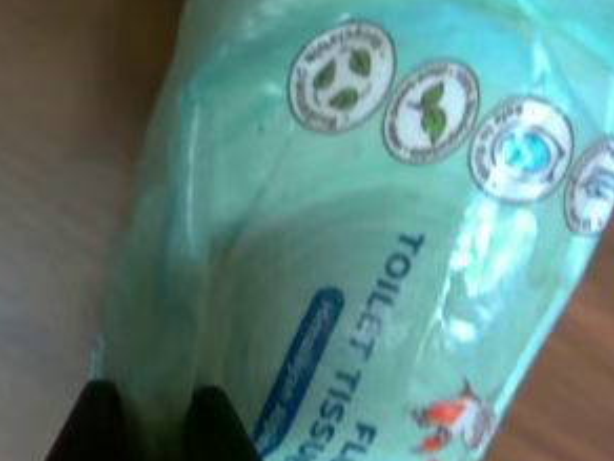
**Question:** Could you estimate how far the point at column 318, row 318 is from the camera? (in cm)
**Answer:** about 11.2 cm

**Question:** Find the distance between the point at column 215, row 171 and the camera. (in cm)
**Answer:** about 10.5 cm

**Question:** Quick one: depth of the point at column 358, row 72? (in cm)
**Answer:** about 10.5 cm

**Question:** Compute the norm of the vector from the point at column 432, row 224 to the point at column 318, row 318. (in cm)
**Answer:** about 2.4 cm

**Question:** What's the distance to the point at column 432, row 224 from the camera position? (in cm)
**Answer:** about 11.5 cm

